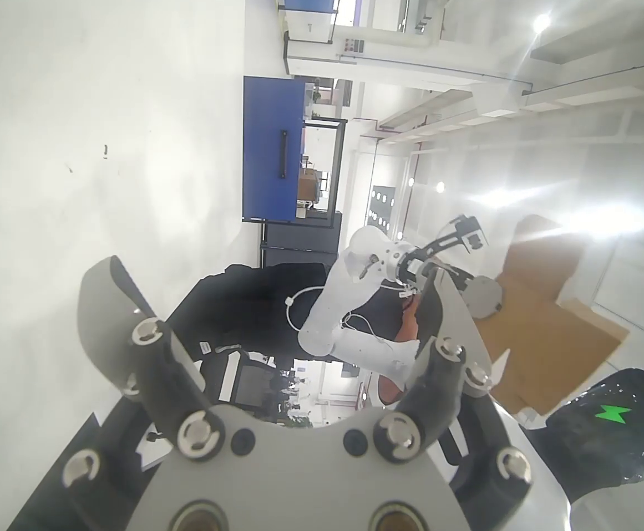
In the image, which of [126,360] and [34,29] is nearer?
[126,360]

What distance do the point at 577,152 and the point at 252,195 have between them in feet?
19.293

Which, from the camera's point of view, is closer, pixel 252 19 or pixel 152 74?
pixel 152 74

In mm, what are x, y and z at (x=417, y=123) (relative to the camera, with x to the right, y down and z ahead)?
(2484, -3695, 6888)

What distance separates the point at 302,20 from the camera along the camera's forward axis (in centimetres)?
447.6

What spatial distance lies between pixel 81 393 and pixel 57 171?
171 mm

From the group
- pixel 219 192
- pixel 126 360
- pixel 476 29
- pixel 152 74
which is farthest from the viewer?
pixel 476 29

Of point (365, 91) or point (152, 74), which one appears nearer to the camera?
point (152, 74)

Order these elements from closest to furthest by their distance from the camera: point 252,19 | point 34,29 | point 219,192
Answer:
point 34,29 < point 219,192 < point 252,19

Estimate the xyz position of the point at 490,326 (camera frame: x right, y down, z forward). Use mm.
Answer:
(229, 83, 373)

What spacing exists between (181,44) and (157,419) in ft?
1.396

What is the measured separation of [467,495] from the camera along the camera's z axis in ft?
0.216

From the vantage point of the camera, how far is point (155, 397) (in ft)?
0.218

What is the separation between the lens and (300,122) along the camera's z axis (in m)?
0.750

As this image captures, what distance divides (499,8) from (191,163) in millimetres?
6622

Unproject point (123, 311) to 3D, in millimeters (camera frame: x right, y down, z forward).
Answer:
(-65, 15, 81)

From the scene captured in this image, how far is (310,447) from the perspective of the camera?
5.9cm

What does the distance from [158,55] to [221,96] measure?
230mm

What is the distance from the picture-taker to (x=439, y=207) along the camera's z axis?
21.563 feet

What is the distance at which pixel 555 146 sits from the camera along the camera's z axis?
459.5 cm

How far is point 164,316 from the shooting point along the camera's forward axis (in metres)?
0.331

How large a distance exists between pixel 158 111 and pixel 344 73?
6425mm

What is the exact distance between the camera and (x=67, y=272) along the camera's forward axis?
0.172 meters
